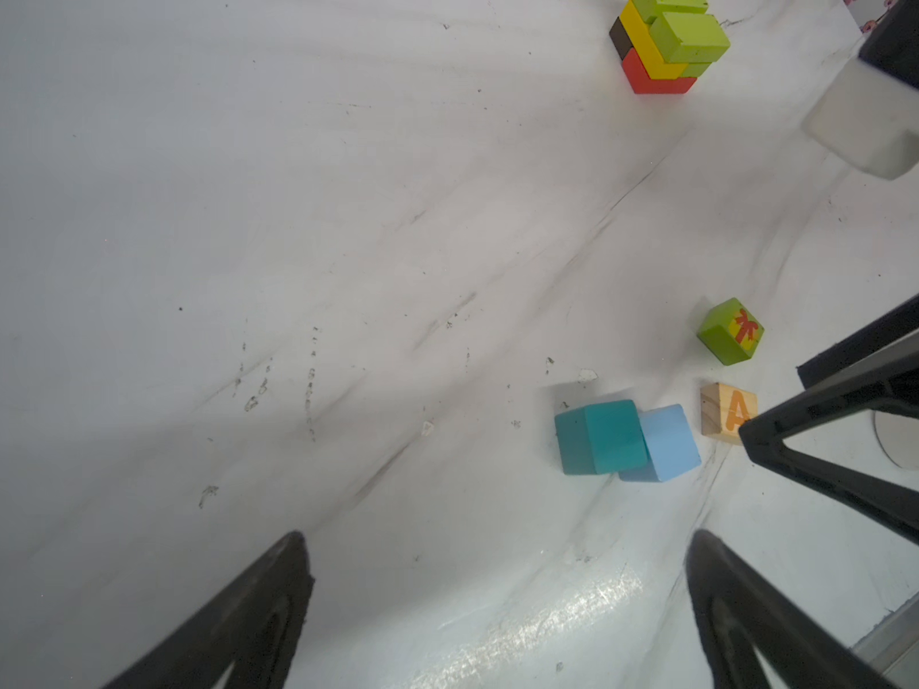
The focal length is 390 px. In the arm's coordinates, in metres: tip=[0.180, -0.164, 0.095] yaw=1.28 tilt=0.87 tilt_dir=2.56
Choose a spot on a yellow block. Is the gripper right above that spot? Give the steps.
Yellow block: pixel (660, 70)
Spot straight below the gripper: (430, 526)
Gap right in the picture ~ 0.156 m
Gap up in the picture ~ 0.299 m
Picture right, in the arm's axes = (cos(yaw), sin(yaw)) = (cos(1.28), sin(1.28)) = (0.287, 0.958)
Picture up, in the arm's axes = (-sin(yaw), cos(yaw)) = (-0.958, 0.287)
Move = gap right * picture right + gap up * picture up = 0.156 * (0.287, 0.958) + 0.299 * (-0.958, 0.287) = (-0.242, 0.235) m
New position = tip + move = (0.180, -0.164) + (-0.242, 0.235) = (-0.062, 0.071) m
Length of the move = sqrt((-0.242)**2 + 0.235**2) = 0.337 m
Lined up (within 0.02 m)? 0.337 >= 0.02, so no
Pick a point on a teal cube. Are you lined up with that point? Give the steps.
Teal cube: pixel (602, 446)
Spot straight below the gripper: (430, 526)
Gap right in the picture ~ 0.072 m
Gap up in the picture ~ 0.032 m
Picture right, in the arm's axes = (cos(yaw), sin(yaw)) = (cos(1.28), sin(1.28)) = (0.287, 0.958)
Picture up, in the arm's axes = (-sin(yaw), cos(yaw)) = (-0.958, 0.287)
Move = gap right * picture right + gap up * picture up = 0.072 * (0.287, 0.958) + 0.032 * (-0.958, 0.287) = (-0.010, 0.078) m
New position = tip + move = (0.180, -0.164) + (-0.010, 0.078) = (0.170, -0.086) m
Length of the move = sqrt((-0.010)**2 + 0.078**2) = 0.079 m
Lined up (within 0.02 m)? 0.079 >= 0.02, so no
